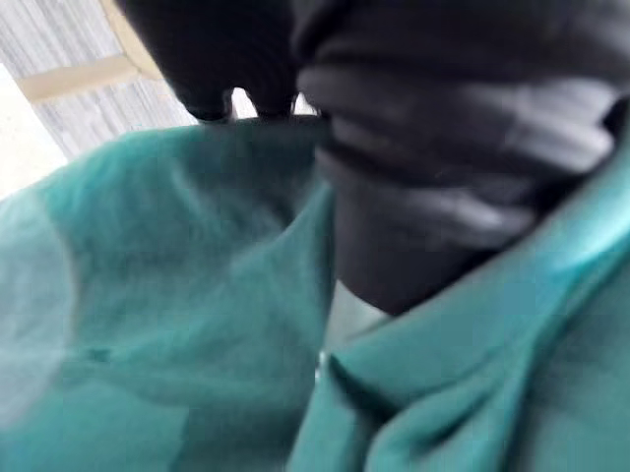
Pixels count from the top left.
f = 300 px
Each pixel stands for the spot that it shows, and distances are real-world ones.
the spot at pixel <519, 68> to the spot at pixel <506, 447> dist:
63 millimeters
distant one of the spot at pixel <73, 273>, the spot at pixel <506, 447>:
the spot at pixel <73, 273>
camera-to-spot at pixel <519, 68> distance:
48 millimeters
depth difference (the spot at pixel <79, 332> farther than the spot at pixel <591, 381>):
24 millimeters
line length the spot at pixel <508, 452> to the spot at pixel <73, 273>:
119 millimeters
camera-to-spot at pixel <128, 399> distance:
79 millimeters
